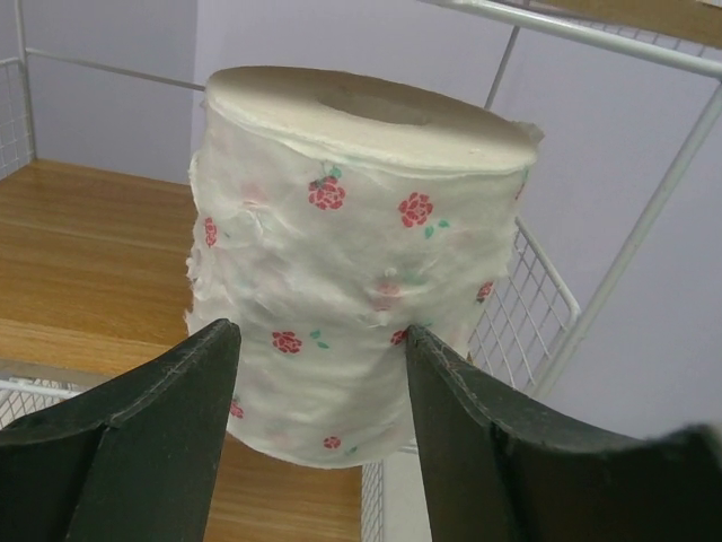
Compute the depth difference, point (226,34) minus point (216,225).
[A] 65.8 cm [B] 39.4 cm [C] 23.5 cm [D] 110.1 cm
B
Compute the depth difference, point (256,490) minus point (196,488).
[A] 31.1 cm [B] 60.8 cm [C] 8.1 cm [D] 15.9 cm
A
Compute the depth difference, point (295,472) minus point (353,329).
[A] 31.5 cm [B] 17.2 cm
A
How far is point (353,329) to point (295,472)?
[A] 72.5 cm [B] 36.3 cm
B
In three-dimensional space, how far apart are point (68,480) and point (216,225)?
[A] 6.0 cm [B] 8.5 cm
B
What's the camera's distance to point (68,480)?
[A] 10.5 cm [B] 5.6 cm [C] 2.9 cm
B
